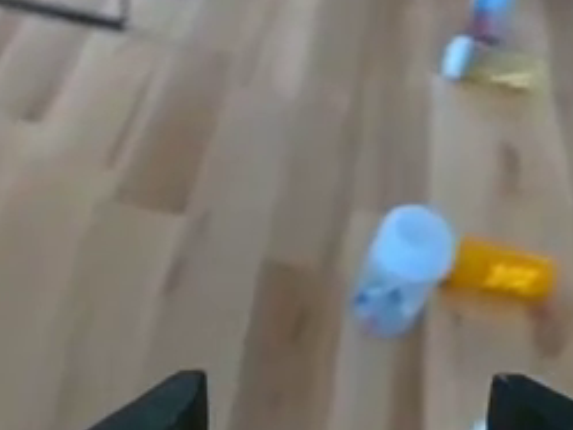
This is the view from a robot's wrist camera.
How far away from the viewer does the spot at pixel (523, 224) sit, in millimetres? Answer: ~431 millimetres
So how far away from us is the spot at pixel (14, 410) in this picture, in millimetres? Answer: ~306 millimetres
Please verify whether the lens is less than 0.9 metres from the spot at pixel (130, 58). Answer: Yes
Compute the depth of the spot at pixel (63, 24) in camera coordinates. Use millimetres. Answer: ~486 millimetres
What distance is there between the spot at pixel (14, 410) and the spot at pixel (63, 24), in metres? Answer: ~0.272 metres
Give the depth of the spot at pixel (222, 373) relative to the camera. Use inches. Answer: ~13.1 inches
